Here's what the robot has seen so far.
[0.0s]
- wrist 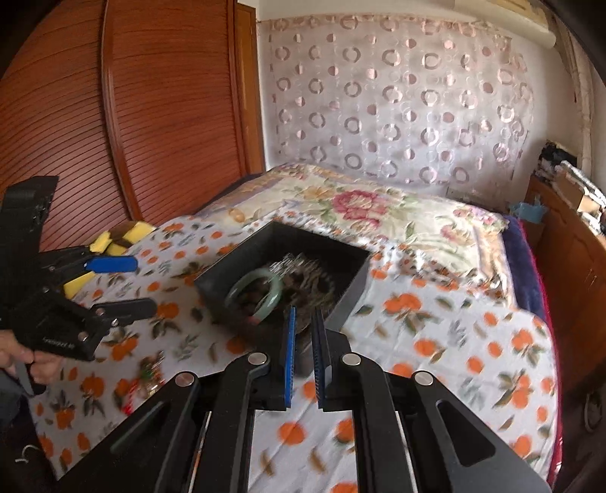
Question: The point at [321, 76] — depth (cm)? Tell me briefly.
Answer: The depth of the point at [321, 76] is 152.5 centimetres.

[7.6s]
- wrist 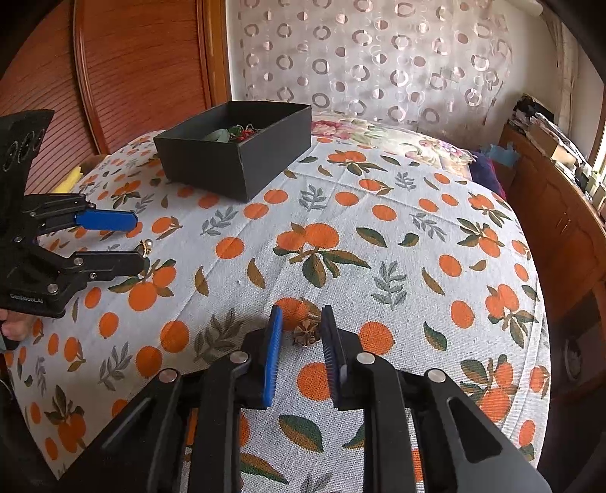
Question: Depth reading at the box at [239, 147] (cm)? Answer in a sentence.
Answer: The box at [239, 147] has a depth from the camera of 15.2 centimetres.

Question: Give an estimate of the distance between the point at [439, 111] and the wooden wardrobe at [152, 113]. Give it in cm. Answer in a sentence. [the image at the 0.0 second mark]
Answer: The point at [439, 111] and the wooden wardrobe at [152, 113] are 183.6 centimetres apart.

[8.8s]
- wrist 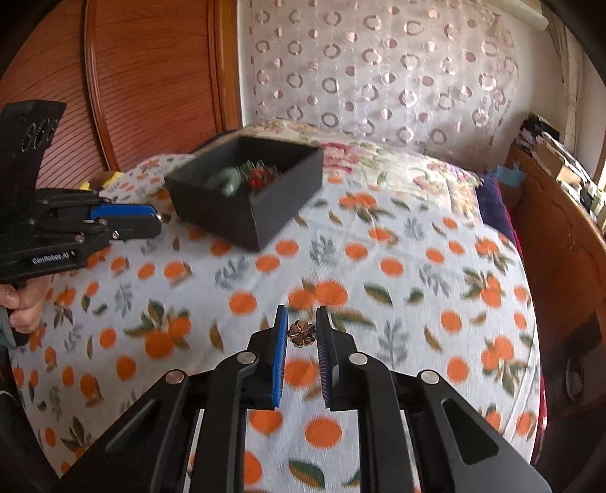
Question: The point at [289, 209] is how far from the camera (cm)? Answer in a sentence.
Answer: Along the camera's viewing axis, the point at [289, 209] is 22.0 centimetres out.

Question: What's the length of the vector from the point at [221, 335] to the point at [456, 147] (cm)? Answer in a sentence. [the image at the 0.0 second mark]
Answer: In the real scene, the point at [221, 335] and the point at [456, 147] are separated by 196.6 centimetres, point to point.

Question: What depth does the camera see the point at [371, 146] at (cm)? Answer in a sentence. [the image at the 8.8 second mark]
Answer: From where the picture was taken, the point at [371, 146] is about 107.9 centimetres away.

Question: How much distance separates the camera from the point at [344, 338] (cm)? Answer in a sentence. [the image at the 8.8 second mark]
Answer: Looking through the camera, the point at [344, 338] is about 9.1 centimetres away.

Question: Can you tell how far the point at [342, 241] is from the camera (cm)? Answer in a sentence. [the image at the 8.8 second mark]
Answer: The distance from the camera to the point at [342, 241] comes out to 21.6 centimetres.

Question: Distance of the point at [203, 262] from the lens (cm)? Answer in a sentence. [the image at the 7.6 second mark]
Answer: Judging by eye, the point at [203, 262] is 15.5 centimetres from the camera.

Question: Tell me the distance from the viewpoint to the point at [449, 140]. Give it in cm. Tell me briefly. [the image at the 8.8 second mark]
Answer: The depth at the point at [449, 140] is 144.1 centimetres.

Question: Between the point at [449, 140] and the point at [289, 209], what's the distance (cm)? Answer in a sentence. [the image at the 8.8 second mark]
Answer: The segment joining the point at [449, 140] and the point at [289, 209] has a length of 193.7 centimetres.

